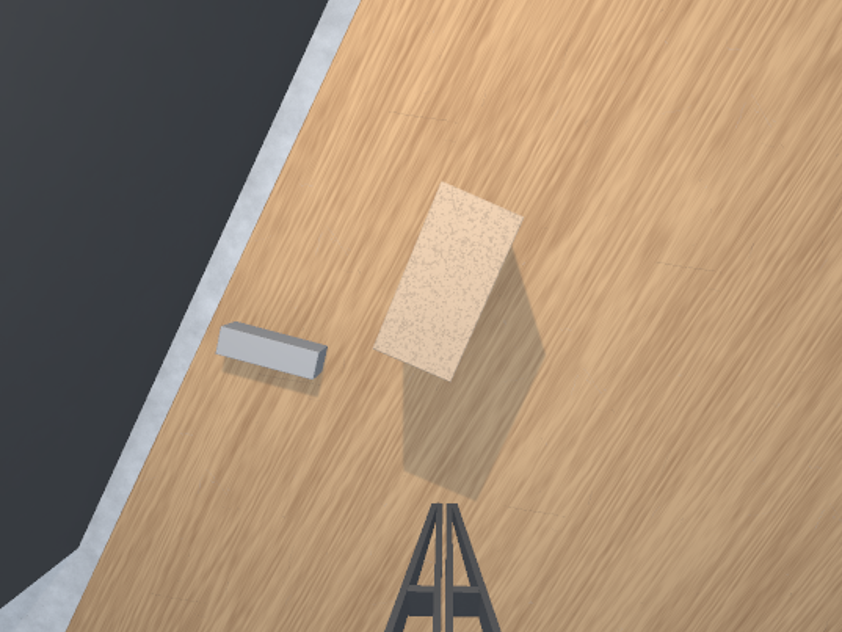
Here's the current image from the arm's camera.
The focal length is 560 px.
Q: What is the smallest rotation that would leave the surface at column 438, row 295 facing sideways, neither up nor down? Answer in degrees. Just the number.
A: 90
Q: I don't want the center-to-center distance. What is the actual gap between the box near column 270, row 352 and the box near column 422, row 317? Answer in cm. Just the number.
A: 8.9
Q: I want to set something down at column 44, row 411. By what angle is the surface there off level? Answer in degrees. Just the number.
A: 90
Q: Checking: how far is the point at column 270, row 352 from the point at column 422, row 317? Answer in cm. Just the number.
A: 23.7
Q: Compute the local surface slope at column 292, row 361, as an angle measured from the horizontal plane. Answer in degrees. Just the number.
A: 0
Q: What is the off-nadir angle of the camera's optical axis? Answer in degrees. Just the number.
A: 9
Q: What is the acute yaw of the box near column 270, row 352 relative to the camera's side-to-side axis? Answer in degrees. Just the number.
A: 14
